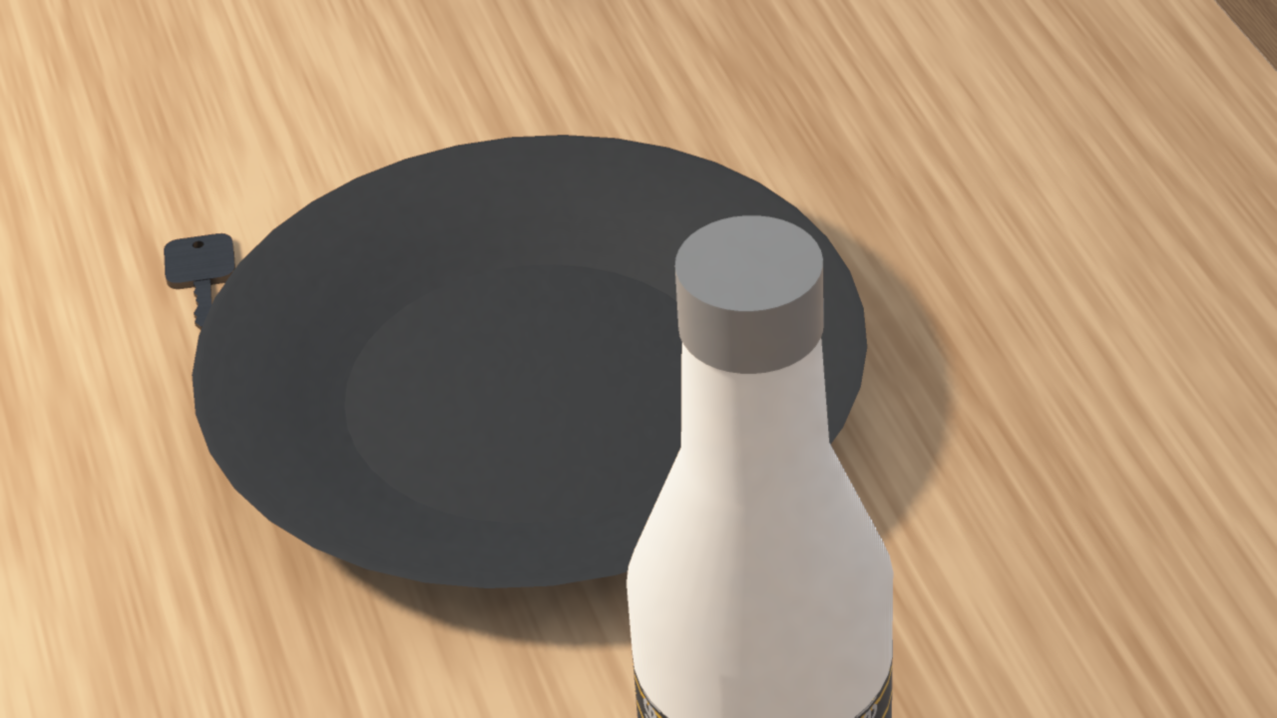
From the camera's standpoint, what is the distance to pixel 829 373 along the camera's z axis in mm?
855

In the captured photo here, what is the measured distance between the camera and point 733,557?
0.599 meters

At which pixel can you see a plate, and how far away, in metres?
(480, 357), 0.892 metres

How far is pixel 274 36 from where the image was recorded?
103.6cm

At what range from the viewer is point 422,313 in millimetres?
909

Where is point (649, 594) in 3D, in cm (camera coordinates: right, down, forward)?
(0.3, 5.2, 61.8)

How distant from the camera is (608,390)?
877mm

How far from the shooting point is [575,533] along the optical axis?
2.711 feet

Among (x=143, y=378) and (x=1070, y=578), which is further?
(x=143, y=378)

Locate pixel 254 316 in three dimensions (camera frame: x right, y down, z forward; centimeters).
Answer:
(-12.2, -1.3, 89.1)

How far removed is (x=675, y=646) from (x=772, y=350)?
0.083 metres

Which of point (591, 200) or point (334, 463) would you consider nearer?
point (334, 463)

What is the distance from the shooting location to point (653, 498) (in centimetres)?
83.8

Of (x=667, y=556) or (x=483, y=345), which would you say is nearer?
(x=667, y=556)

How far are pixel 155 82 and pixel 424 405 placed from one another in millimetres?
213

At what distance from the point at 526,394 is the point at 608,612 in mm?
94

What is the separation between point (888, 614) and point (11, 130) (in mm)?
490

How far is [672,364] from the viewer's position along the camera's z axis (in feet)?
2.903
